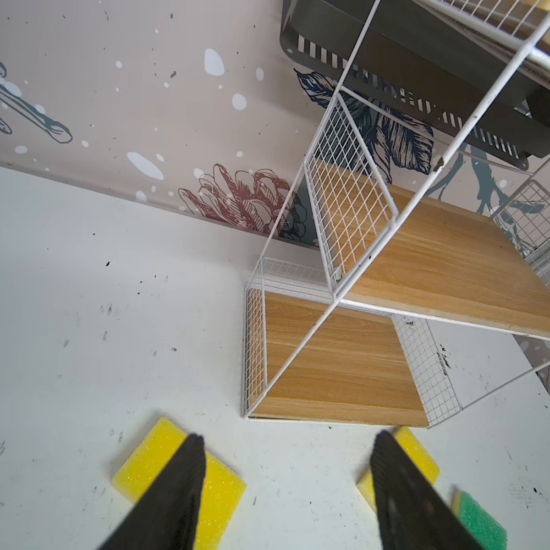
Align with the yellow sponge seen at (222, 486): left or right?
left
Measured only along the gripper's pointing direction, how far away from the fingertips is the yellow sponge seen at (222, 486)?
5.2 in
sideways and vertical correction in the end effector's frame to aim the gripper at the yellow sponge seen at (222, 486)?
2.5 in to the left / 9.6 in down
